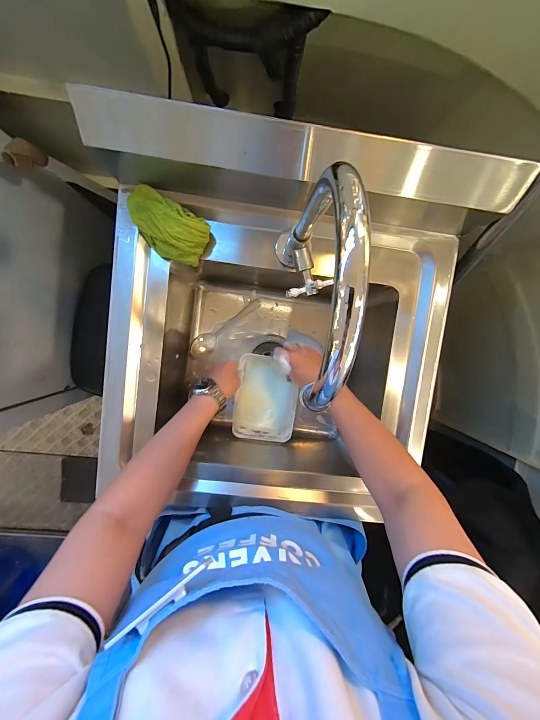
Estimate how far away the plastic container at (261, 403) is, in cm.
59.4
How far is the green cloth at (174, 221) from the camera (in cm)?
38.6
